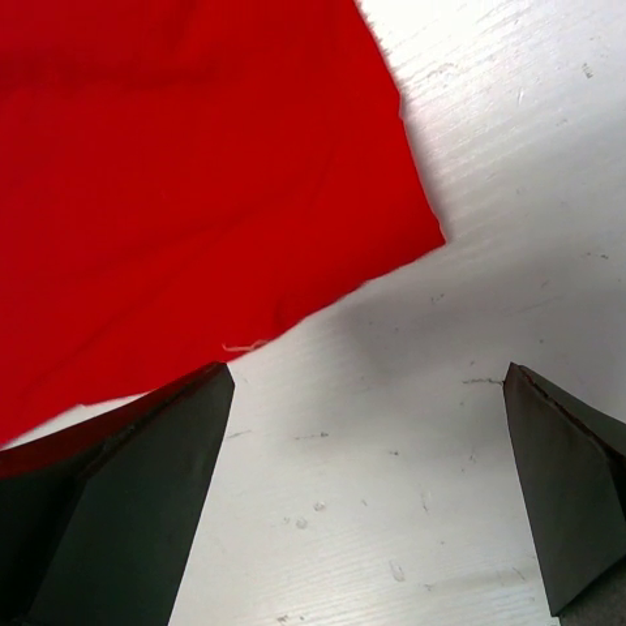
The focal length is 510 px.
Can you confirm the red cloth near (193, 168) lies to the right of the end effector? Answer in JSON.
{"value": false}
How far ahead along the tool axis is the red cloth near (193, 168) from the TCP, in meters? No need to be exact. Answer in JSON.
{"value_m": 0.08}
